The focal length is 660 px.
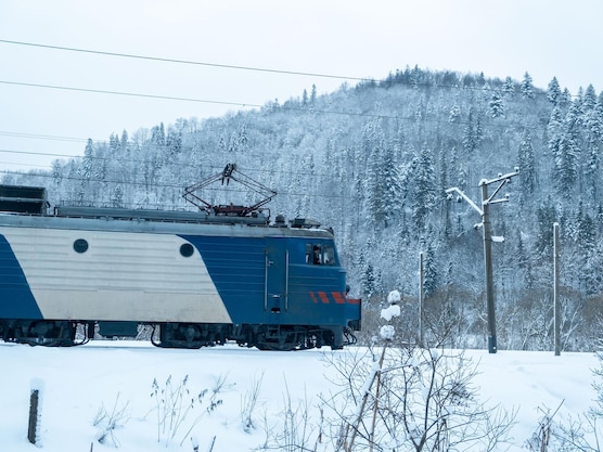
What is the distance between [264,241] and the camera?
1985 centimetres

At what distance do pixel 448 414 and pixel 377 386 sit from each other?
0.85 metres

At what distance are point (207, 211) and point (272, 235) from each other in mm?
2325

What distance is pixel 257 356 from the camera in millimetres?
17149

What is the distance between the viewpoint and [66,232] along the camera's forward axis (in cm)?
1877

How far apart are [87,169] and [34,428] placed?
39.6 m

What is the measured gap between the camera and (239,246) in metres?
19.7

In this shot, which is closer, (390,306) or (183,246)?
(390,306)

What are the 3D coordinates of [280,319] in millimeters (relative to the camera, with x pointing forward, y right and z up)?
(19652, -633, -2788)

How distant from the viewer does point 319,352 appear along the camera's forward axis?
1902 centimetres

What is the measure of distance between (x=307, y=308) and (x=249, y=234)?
2.82 metres

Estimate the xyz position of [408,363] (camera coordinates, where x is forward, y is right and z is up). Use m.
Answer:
(7.55, 1.22, -1.58)

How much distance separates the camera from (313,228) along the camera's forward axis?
21.0m

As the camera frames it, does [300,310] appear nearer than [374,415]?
No

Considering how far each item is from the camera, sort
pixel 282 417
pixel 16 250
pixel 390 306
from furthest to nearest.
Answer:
1. pixel 16 250
2. pixel 282 417
3. pixel 390 306

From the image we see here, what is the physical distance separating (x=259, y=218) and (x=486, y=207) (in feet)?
27.0

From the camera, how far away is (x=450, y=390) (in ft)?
25.8

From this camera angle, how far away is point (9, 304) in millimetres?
18352

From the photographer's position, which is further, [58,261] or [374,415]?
[58,261]

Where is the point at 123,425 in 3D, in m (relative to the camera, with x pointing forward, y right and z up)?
(12.02, -3.27, -3.65)

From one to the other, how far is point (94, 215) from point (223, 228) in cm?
381

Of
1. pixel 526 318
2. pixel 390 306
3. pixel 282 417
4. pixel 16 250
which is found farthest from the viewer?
pixel 526 318

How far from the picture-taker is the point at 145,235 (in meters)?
19.2
